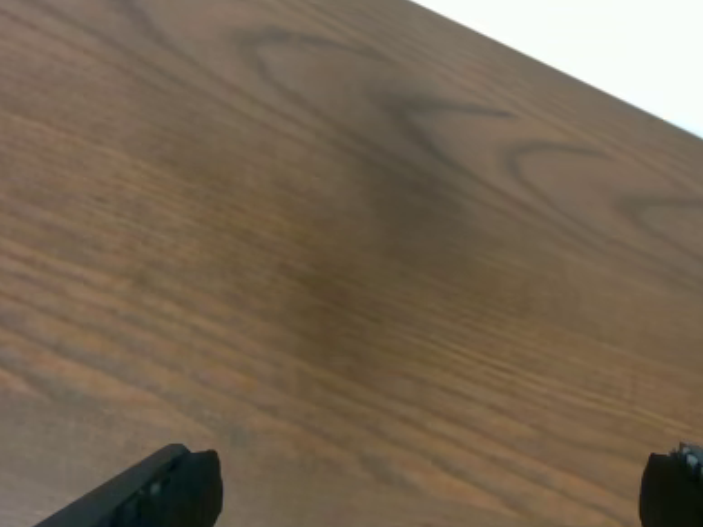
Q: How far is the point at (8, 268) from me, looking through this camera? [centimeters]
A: 33.1 centimeters
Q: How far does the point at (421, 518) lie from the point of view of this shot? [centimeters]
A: 33.1 centimeters
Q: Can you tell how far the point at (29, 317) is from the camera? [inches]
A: 12.8 inches
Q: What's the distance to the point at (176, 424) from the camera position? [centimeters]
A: 32.2 centimeters
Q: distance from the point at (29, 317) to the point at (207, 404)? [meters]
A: 0.099 meters
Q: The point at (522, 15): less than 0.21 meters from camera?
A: nope
